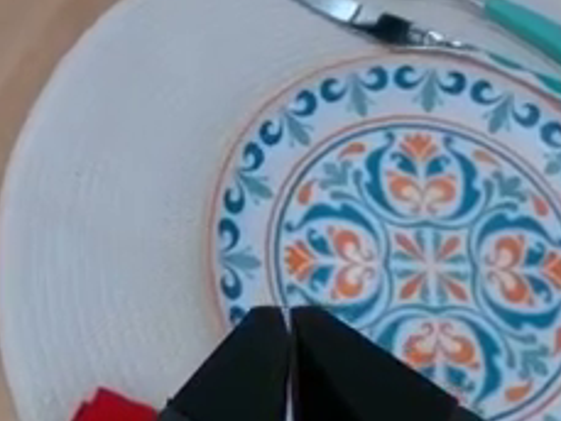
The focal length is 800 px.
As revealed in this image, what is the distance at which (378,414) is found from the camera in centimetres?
7.4

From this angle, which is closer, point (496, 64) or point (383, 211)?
point (383, 211)

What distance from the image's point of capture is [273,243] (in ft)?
1.148

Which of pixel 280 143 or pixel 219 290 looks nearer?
pixel 219 290

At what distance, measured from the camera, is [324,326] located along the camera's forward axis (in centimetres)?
9.8

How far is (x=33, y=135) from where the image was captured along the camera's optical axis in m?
0.356

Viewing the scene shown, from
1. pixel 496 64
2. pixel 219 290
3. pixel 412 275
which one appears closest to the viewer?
pixel 219 290

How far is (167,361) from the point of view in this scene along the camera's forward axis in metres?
0.327

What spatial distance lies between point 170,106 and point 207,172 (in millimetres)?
39

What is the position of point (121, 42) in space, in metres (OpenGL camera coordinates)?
(-0.079, 0.083, -0.385)

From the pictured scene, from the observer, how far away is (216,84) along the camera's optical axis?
385mm

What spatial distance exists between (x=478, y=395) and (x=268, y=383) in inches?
11.04

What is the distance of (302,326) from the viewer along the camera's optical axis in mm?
99

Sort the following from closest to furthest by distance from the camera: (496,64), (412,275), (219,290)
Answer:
(219,290) → (412,275) → (496,64)

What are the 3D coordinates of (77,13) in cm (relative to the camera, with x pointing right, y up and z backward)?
(-10.2, 9.8, -38.9)

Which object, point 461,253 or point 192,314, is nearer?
point 192,314

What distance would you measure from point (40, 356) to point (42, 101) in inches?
4.75

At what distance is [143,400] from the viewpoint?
1.047ft

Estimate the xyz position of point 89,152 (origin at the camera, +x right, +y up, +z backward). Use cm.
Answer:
(-8.8, 2.6, -35.8)

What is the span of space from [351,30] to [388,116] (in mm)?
57

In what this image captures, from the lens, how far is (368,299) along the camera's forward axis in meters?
0.350

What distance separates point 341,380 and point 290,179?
11.14 inches

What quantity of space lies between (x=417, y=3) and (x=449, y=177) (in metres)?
0.105
